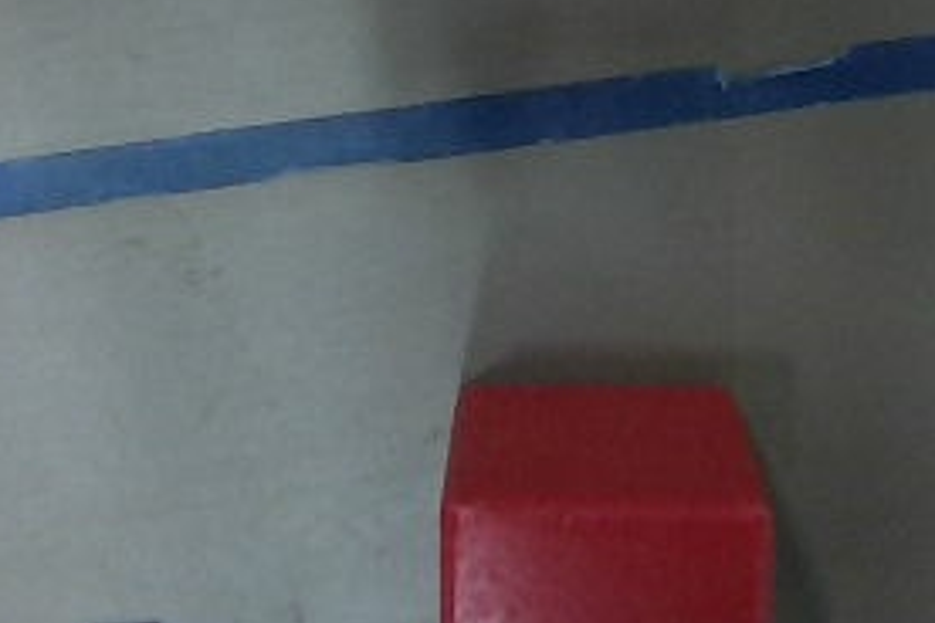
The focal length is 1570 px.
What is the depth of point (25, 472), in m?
0.28
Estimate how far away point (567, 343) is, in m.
0.28
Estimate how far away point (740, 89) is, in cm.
27.0
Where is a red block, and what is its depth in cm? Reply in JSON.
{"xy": [608, 506], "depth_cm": 23.3}
